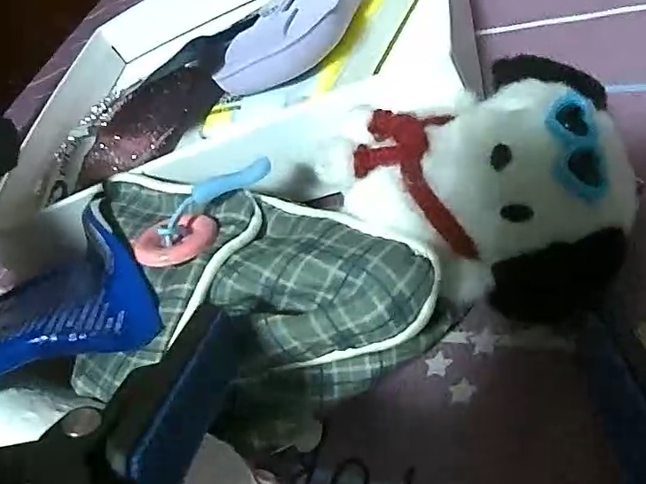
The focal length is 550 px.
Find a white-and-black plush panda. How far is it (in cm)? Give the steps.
Location: (520, 184)
Opposite edges: (410, 238), (625, 153)
Apparent span = sqrt((625 - 410)^2 + (238 - 153)^2) = 231 px
True span: about 5.4 cm
Depth = focal length * true span / apparent span = 550 * 5.4 / 231 = 12.9 cm
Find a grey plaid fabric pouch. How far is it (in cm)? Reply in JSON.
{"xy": [337, 305], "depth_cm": 11.5}
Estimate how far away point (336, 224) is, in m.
0.131
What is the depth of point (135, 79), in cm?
34.4
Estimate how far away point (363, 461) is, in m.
0.121
